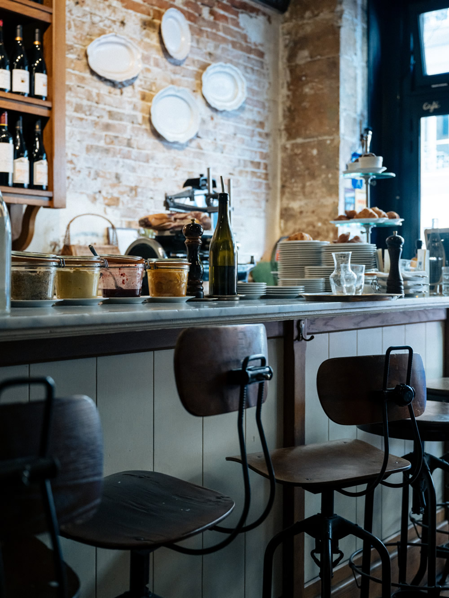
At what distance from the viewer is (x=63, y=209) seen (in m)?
3.60

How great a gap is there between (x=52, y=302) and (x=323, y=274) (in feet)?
4.92

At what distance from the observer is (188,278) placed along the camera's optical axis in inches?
77.6

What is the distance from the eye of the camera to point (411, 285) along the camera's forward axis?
2617 millimetres

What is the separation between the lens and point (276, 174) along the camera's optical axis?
5148 millimetres

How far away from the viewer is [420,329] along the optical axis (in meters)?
2.66

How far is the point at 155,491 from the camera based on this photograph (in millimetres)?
1303

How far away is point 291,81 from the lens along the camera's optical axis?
5.10m

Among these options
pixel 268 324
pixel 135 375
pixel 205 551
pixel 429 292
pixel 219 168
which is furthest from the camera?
pixel 219 168

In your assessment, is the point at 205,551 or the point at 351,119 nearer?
the point at 205,551

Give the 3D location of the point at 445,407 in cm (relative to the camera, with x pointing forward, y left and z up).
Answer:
(213, -74, -36)

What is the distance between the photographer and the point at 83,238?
3.70 m

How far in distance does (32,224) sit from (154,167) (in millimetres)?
1154

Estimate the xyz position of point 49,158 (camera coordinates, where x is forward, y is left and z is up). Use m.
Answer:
(3.01, 0.82, 0.66)

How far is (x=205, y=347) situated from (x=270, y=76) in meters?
4.38

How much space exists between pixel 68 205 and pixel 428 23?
3246mm

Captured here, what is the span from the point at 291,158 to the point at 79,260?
3.84m

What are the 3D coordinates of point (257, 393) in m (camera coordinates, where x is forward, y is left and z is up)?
(1.22, -0.06, -0.18)

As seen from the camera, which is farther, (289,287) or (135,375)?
(289,287)

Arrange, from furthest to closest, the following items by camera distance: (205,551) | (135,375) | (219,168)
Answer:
(219,168)
(135,375)
(205,551)

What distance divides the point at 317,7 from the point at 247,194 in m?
1.53

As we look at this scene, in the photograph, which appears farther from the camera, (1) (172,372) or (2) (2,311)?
(1) (172,372)

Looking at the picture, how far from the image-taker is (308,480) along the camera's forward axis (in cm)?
145
